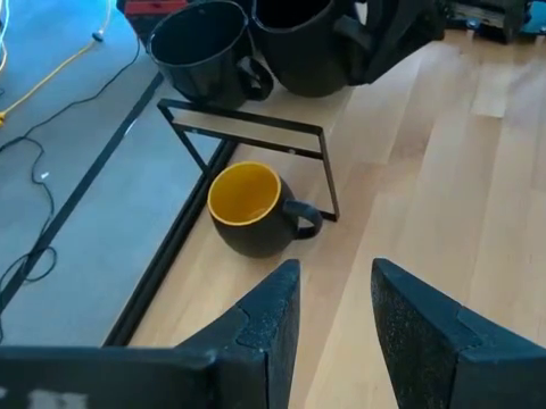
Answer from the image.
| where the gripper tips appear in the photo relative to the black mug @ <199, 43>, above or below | below |
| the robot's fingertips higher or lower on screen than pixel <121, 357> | higher |
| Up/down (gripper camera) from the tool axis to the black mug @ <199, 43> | up |
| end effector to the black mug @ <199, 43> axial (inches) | 13.8 |
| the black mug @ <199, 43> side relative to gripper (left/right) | left |
